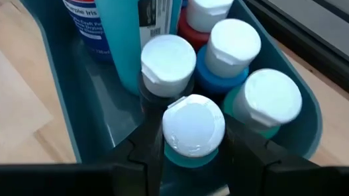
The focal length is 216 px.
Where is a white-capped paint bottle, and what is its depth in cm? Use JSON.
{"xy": [192, 123], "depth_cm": 8.4}
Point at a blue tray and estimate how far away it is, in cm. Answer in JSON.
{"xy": [61, 96], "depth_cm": 14.4}
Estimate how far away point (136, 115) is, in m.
0.19
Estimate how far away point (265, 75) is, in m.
0.10
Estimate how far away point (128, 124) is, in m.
0.19
